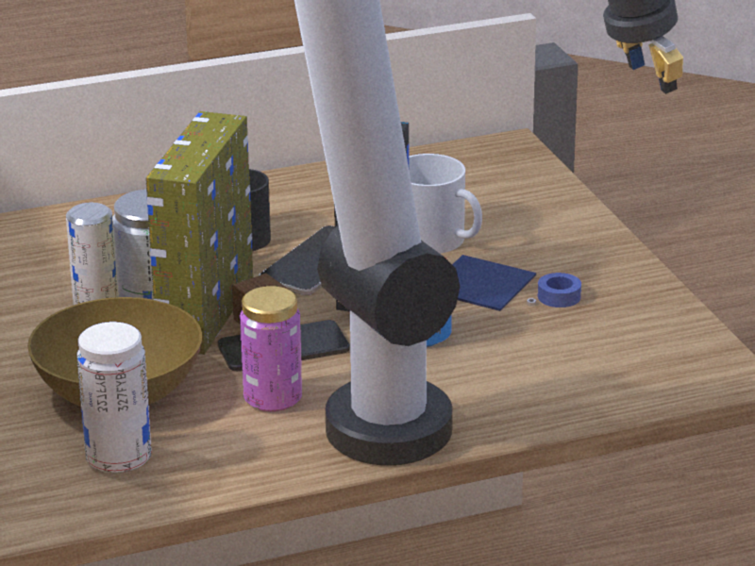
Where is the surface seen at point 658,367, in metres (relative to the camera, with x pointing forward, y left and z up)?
(2.504, -0.316, -0.095)

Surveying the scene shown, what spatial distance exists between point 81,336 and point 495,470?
1.506ft

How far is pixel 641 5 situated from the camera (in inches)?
90.62

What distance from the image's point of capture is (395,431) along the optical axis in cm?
232.6

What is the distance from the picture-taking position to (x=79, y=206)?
256.9cm

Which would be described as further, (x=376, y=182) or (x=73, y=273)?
(x=73, y=273)

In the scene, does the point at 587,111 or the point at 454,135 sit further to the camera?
the point at 587,111

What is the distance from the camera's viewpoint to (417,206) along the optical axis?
271.4cm

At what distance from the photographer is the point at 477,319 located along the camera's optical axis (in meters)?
2.60

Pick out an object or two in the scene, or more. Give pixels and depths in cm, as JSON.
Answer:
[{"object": "jar", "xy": [114, 397], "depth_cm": 227.2}]

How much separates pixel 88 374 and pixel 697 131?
2503 millimetres

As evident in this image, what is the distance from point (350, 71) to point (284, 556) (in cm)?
130.5

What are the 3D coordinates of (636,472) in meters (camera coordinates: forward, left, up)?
(3.457, -0.402, -0.294)

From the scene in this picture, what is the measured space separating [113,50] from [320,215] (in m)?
2.21

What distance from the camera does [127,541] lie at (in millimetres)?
2239

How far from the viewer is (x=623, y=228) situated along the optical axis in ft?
9.19

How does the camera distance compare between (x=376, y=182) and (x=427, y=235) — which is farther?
(x=427, y=235)

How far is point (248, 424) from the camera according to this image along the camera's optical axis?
94.68 inches
